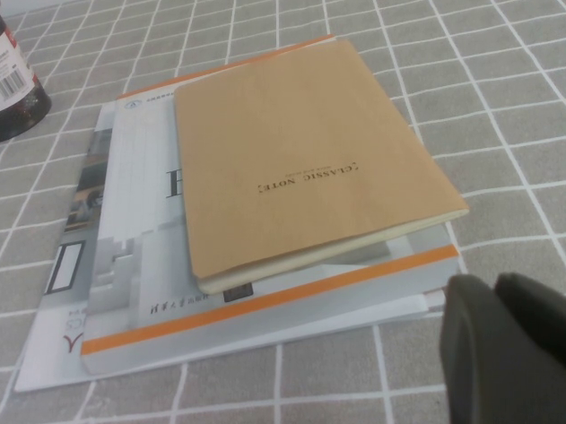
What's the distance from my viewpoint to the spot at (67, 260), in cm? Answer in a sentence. Relative to the camera, the spot at (67, 260) sits at a depth of 33.7 cm.
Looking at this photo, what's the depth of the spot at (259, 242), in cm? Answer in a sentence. The camera is separated from the spot at (259, 242) by 27.7 cm.
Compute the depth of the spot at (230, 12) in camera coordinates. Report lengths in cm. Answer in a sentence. The camera is separated from the spot at (230, 12) by 58.4 cm.
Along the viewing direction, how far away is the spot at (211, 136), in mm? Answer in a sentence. The distance between the lens and the spot at (211, 136) is 367 mm.
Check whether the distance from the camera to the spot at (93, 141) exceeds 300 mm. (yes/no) Yes
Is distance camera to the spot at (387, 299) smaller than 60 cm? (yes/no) Yes
